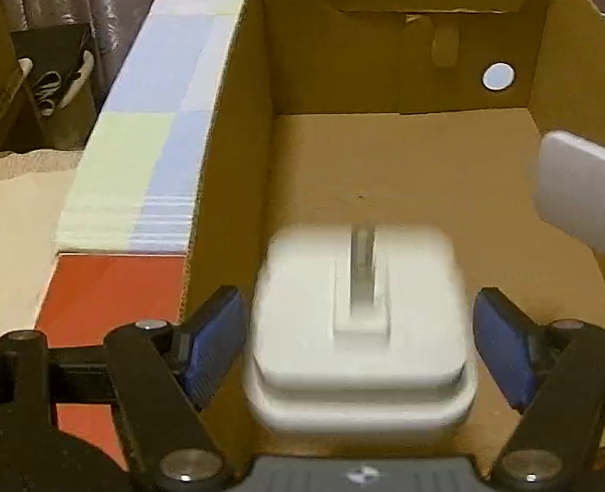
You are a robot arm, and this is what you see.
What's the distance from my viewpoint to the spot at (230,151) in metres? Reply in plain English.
Its depth is about 0.266 m.
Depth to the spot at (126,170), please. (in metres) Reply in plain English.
Approximately 0.418 m.
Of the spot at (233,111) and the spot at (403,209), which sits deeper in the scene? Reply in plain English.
I'd go with the spot at (403,209).
